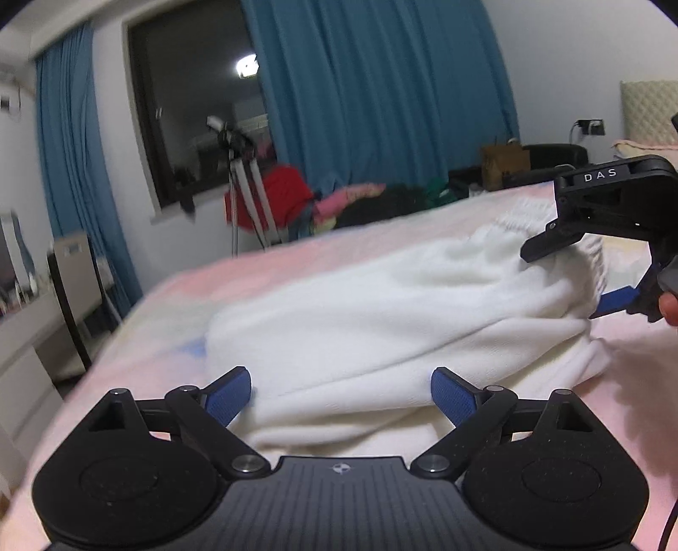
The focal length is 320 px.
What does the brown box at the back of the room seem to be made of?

Cardboard

How far is the white stand near (246, 192) from me, looking through this camera? Give it in m.

1.21m.

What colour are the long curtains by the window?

The curtains are blue.

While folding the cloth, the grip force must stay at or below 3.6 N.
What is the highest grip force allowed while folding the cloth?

The highest grip force allowed is 3.6 N.

Does pixel (247, 210) sit beyond the 0.57m mark from the camera? (yes/no)

Yes.

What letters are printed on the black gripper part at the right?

The letters DAS are printed on it.

In three-dimensional space, how far apart are pixel (426, 179) and pixel (281, 26)? Give it in m.

1.22m.

